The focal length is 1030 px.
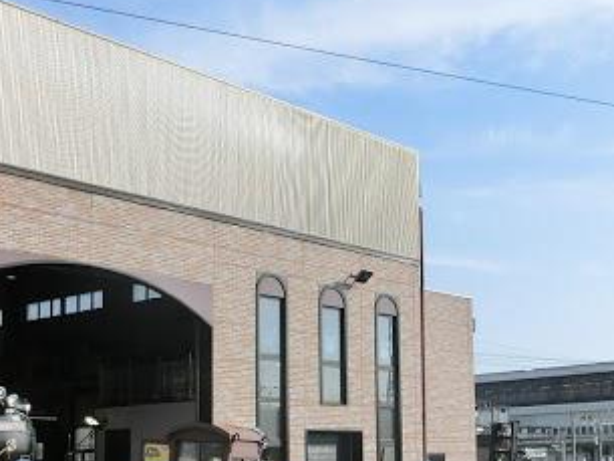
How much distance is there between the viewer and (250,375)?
1007 inches

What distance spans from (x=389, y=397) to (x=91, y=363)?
909 centimetres

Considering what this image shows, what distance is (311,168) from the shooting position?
28.9 meters

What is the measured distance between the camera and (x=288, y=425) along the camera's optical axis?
2616cm

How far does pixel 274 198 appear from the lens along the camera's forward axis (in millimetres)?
27598

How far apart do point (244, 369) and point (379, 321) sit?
5.81 metres

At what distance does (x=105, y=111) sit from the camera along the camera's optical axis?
23.9 m

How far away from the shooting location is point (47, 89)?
74.9 feet

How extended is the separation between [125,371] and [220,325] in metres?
6.20

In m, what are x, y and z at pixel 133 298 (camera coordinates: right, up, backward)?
(-4.44, -1.81, -27.30)

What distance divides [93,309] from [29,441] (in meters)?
5.56

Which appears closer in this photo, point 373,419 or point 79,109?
point 79,109

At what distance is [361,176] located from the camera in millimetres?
30461

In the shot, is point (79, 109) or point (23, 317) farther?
point (23, 317)

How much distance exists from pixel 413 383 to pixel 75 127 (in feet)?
41.5

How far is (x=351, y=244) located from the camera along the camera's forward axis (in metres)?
29.5

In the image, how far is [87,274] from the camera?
24.6 m

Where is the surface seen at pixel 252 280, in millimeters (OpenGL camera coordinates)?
(-1352, -1292, -26378)

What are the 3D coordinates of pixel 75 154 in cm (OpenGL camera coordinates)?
(-489, 157, -2305)

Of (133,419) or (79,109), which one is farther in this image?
(133,419)

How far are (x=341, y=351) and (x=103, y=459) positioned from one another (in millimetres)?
8343
